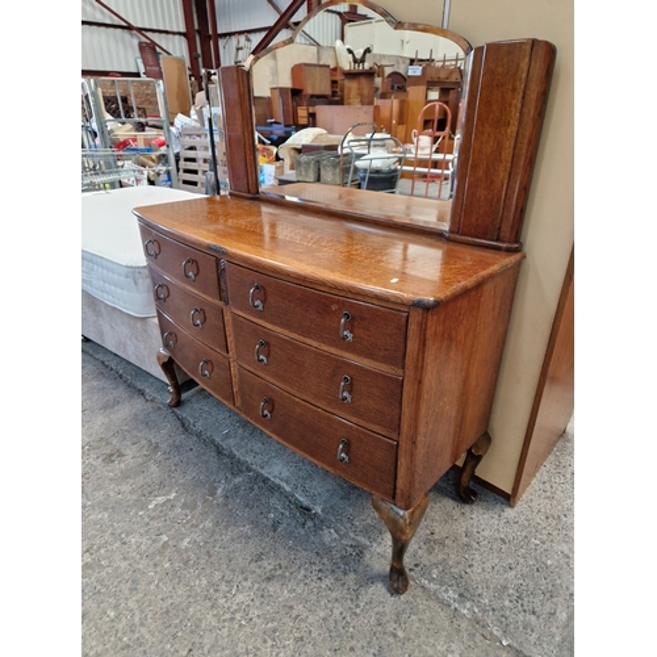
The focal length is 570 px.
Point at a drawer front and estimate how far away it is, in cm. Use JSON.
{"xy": [321, 316], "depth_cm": 139.2}
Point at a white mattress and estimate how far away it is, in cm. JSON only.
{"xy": [120, 246], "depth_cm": 238.0}
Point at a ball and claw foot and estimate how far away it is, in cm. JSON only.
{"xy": [400, 536], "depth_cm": 150.7}
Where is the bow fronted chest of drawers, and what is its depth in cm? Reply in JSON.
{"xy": [335, 339], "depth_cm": 138.7}
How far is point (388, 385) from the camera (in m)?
1.34
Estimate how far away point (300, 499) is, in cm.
192.9
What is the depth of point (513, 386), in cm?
172.4
